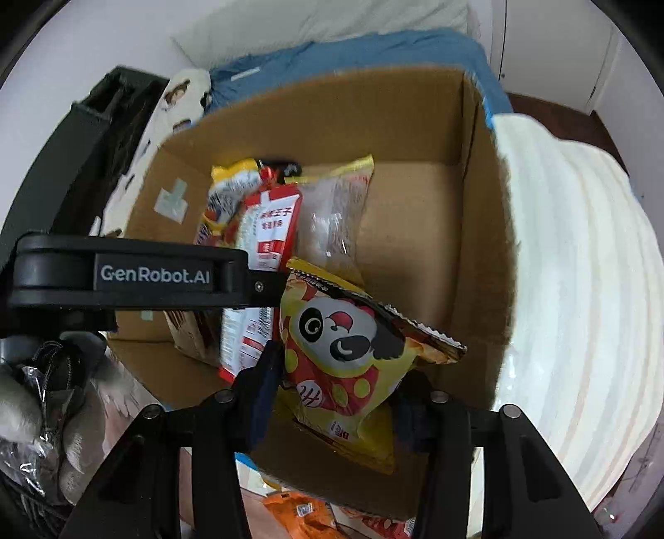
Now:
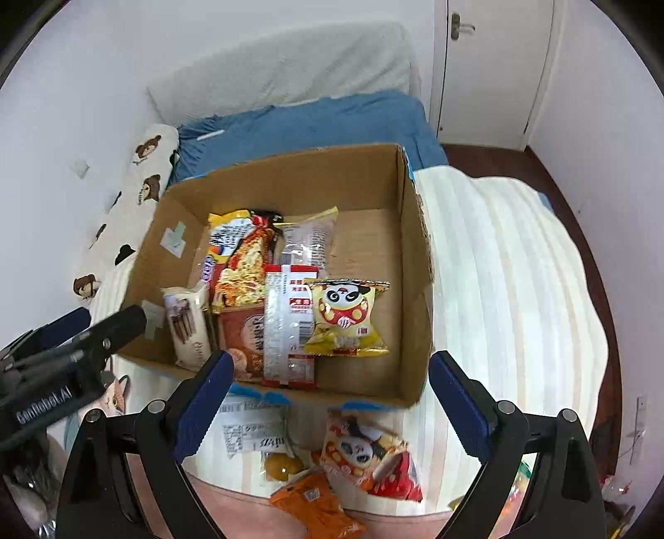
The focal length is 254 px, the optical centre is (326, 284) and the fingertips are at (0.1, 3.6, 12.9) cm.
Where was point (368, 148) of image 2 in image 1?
[424, 72]
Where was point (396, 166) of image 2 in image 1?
[461, 102]
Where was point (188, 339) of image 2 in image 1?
[181, 326]
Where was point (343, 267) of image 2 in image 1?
[376, 247]
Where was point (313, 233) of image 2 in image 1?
[334, 197]
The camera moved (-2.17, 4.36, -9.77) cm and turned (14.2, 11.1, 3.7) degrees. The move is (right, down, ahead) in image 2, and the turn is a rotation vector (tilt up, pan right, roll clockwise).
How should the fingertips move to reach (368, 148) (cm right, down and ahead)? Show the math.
In image 1: (424, 72)
Lens distortion: too large to triangulate
Estimated depth ≈ 25.5 cm
Right of the camera ≈ 4.7 cm
Down from the camera ≈ -15.4 cm
Offset = (right, down, depth) - fingertips = (4.7, -15.4, 25.5) - (0.1, 3.6, 12.9) = (4.6, -19.0, 12.6) cm
Would the fingertips close on that exact spot? no
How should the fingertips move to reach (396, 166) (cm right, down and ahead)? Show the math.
In image 1: (461, 102)
Lens distortion: too large to triangulate
Estimated depth ≈ 27.4 cm
Right of the camera ≈ 8.4 cm
Down from the camera ≈ -14.3 cm
Offset = (right, down, depth) - fingertips = (8.4, -14.3, 27.4) - (0.1, 3.6, 12.9) = (8.3, -17.9, 14.5) cm
Would the fingertips close on that exact spot? no
